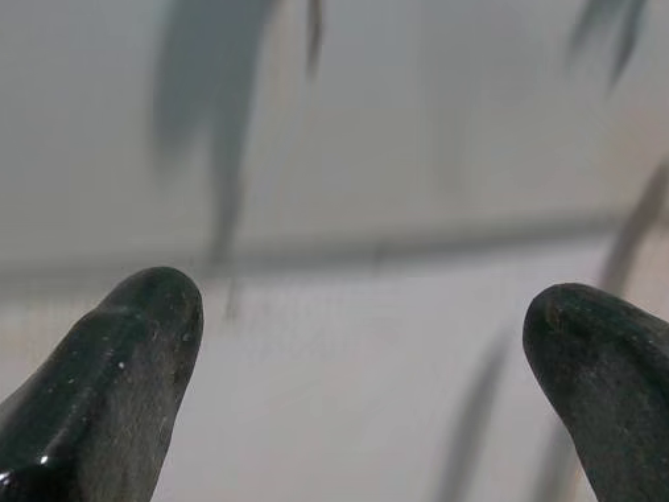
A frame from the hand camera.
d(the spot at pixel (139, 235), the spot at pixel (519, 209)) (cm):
12.8
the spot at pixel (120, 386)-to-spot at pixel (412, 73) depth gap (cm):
9.2
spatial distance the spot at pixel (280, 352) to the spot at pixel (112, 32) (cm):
11.0
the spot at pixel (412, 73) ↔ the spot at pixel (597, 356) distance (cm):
10.3
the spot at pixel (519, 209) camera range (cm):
19.1
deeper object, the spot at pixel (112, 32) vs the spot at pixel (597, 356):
spot at pixel (112, 32)
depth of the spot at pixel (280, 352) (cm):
18.5
